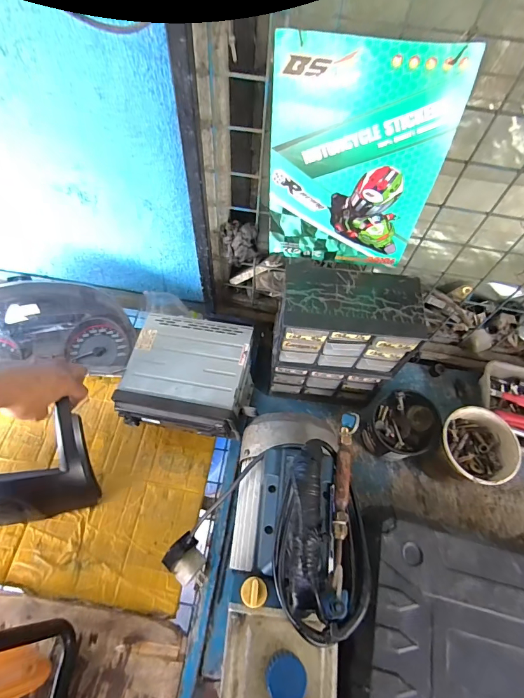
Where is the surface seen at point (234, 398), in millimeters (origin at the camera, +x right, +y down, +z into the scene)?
(-38, 70, 532)

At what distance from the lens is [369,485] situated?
59.7 centimetres

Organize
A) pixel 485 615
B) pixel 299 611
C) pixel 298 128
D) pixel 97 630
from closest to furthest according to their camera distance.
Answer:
1. pixel 299 611
2. pixel 298 128
3. pixel 485 615
4. pixel 97 630

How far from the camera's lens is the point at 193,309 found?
2.386 feet

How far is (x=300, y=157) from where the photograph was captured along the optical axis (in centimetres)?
40.6

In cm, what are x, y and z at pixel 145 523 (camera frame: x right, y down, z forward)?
(-17.4, 26.1, 56.1)

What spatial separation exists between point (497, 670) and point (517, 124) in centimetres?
59.4

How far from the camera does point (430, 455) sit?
24.29 inches

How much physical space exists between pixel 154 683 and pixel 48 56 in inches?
28.57

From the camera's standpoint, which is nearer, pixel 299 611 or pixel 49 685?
pixel 299 611

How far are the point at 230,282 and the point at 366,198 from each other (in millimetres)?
290

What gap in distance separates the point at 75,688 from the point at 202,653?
15.7 cm

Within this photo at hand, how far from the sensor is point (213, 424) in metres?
0.52

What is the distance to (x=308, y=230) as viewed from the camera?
19.02 inches

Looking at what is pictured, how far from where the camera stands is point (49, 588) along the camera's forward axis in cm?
51.9

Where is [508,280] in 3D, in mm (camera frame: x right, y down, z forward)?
(394, -110, 598)

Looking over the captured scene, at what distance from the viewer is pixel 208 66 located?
0.36 m

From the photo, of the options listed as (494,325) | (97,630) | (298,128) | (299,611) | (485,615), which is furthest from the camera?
(494,325)

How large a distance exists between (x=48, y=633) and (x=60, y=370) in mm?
310

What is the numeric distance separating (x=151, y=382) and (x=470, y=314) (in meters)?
0.53

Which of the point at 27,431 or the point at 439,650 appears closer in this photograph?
the point at 439,650

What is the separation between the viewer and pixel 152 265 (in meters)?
0.64

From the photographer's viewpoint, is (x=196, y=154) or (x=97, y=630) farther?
(x=97, y=630)
